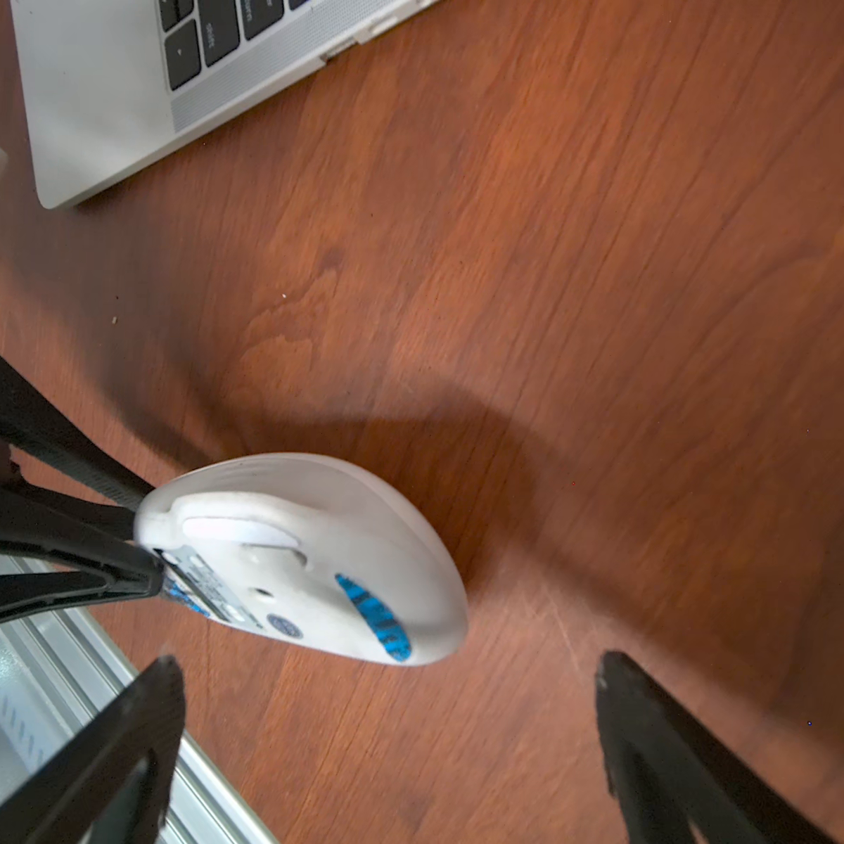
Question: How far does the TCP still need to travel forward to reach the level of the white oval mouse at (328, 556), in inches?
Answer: Close to 1.0 in.

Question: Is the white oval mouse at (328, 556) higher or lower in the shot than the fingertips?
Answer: The white oval mouse at (328, 556) is higher in the shot.

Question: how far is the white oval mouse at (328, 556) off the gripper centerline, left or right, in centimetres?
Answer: Roughly 1.8 cm left for the white oval mouse at (328, 556).

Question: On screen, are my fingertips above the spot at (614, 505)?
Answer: No.

